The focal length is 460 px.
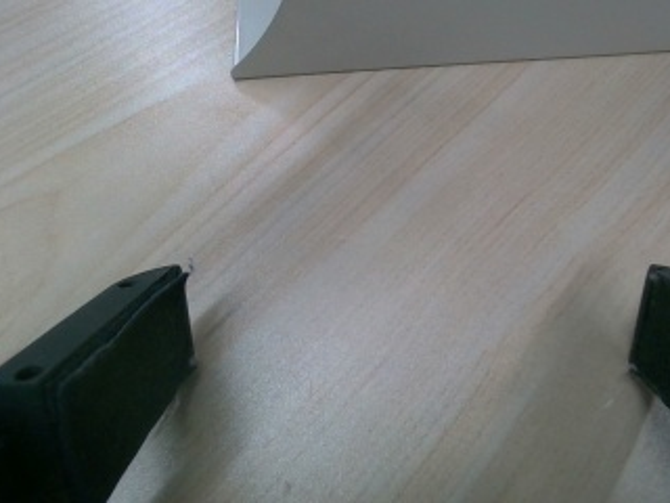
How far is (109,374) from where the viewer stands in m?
0.06

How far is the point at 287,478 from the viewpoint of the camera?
89 millimetres

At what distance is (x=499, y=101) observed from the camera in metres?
0.13

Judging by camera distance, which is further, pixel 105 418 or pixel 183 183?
pixel 183 183

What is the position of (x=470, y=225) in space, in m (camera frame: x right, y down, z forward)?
(0.034, -0.007, 0.112)

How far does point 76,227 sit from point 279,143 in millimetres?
56

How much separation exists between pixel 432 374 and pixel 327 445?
26 millimetres

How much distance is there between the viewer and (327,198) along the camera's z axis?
0.12 meters

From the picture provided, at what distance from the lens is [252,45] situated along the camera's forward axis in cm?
13.2

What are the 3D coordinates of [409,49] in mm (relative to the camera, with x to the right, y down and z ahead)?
(22, -60, 133)

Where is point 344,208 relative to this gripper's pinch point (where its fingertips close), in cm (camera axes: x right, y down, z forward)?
(-1.5, -1.9, 0.4)

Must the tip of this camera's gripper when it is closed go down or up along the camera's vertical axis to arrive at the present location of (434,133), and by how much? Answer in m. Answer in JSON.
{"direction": "up", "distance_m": 0.041}

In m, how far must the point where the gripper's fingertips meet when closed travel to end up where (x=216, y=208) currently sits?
0.05

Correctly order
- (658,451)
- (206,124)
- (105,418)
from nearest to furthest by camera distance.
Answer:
(105,418) < (658,451) < (206,124)

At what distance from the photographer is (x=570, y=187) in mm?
116

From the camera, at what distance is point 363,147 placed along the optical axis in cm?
12.5

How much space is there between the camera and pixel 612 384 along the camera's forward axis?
0.09m

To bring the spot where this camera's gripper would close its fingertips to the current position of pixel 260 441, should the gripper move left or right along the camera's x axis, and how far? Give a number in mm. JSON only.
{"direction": "left", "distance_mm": 32}

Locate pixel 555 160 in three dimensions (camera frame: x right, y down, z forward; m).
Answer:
(0.060, -0.025, 0.120)

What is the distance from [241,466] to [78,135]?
0.10 m

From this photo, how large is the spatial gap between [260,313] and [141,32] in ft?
0.35

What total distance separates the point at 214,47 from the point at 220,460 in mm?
121

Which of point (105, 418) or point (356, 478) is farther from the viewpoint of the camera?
point (356, 478)

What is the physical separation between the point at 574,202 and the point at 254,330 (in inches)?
3.40

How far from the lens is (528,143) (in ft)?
0.40

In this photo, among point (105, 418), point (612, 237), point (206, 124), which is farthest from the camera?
point (206, 124)

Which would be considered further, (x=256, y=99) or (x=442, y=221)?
(x=256, y=99)
